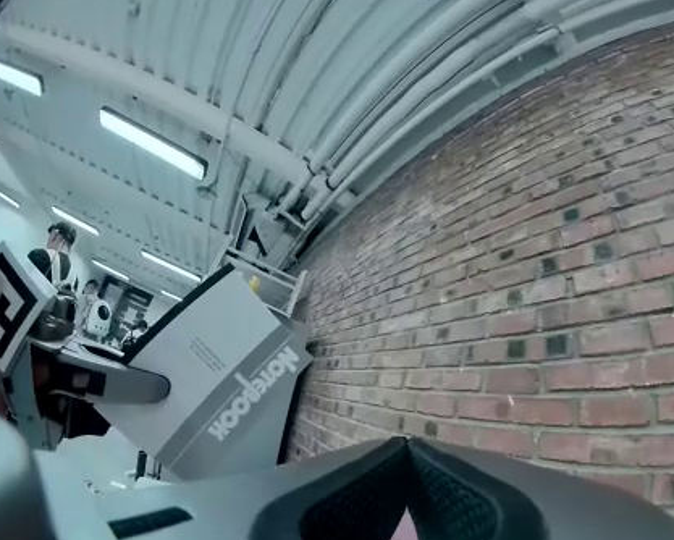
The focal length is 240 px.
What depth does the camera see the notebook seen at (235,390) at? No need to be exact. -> That's 24 cm.
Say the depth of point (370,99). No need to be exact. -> The depth is 118 cm.
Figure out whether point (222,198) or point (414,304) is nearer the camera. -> Looks like point (414,304).
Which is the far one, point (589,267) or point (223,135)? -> Point (223,135) is more distant.
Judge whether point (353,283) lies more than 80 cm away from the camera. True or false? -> True
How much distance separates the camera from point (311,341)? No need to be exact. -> Its depth is about 136 cm.
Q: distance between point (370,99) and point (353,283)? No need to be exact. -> approx 96 cm
